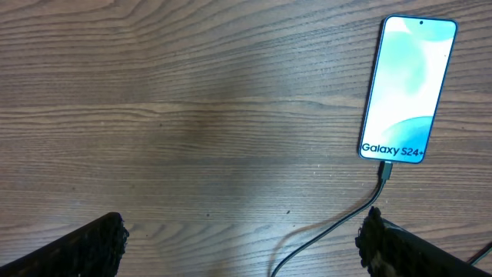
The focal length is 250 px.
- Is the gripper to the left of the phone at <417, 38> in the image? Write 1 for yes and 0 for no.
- 1
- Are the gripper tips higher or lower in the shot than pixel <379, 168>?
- lower
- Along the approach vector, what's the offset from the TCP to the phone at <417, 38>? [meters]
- 0.214 m
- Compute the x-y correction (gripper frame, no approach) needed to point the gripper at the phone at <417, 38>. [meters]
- right: 0.182 m; up: 0.053 m
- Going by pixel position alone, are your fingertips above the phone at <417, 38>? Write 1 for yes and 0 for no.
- 0
